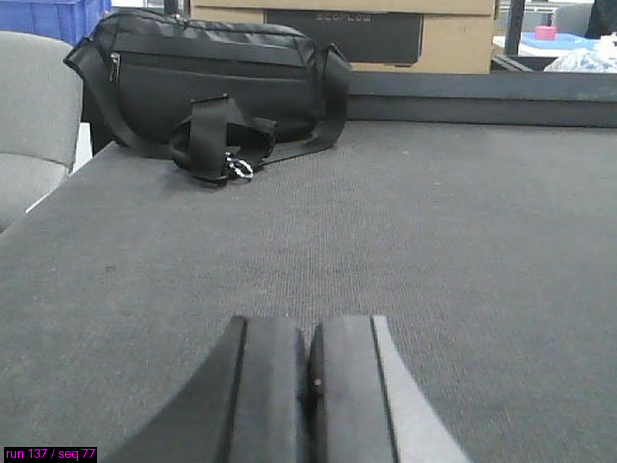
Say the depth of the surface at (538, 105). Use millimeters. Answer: 903
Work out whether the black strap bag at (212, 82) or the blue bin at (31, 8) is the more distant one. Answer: blue bin
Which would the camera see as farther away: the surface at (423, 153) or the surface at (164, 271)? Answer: surface at (423, 153)
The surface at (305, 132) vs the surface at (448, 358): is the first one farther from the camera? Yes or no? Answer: yes
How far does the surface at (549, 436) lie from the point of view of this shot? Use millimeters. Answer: 321
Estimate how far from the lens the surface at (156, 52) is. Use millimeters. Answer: 735
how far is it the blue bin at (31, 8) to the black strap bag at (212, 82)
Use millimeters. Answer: 828
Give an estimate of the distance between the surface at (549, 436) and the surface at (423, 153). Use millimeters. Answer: 497
